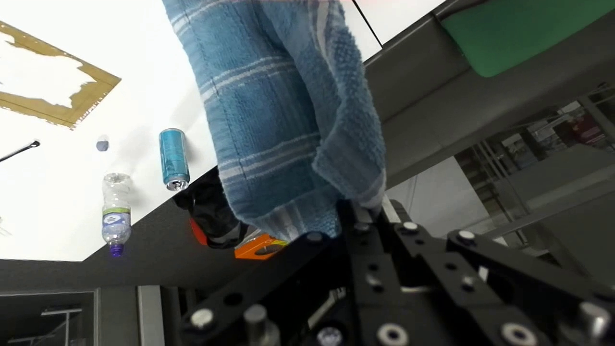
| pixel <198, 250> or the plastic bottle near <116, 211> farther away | pixel <198, 250> |
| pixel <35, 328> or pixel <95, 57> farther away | pixel <35, 328> |
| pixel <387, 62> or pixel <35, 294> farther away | pixel <35, 294> |
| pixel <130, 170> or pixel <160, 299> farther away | pixel <160, 299> |
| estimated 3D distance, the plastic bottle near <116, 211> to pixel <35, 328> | 4.86 metres |
